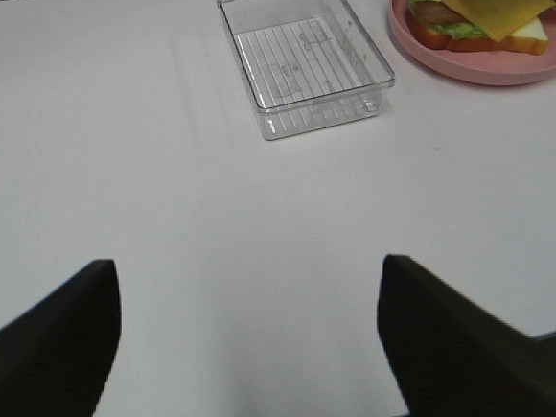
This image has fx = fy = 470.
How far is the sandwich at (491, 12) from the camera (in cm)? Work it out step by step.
Physical span ≈ 13.5 cm
Edges: (409, 9), (539, 14)
Apparent span = √((539 − 409)² + (14 − 9)²) = 130 px
Distance = focal length × physical span ÷ apparent span = 470 × 13.5 ÷ 130 = 48.8 cm
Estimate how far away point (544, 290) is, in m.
0.357
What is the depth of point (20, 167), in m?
0.464
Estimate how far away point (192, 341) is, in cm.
35.0
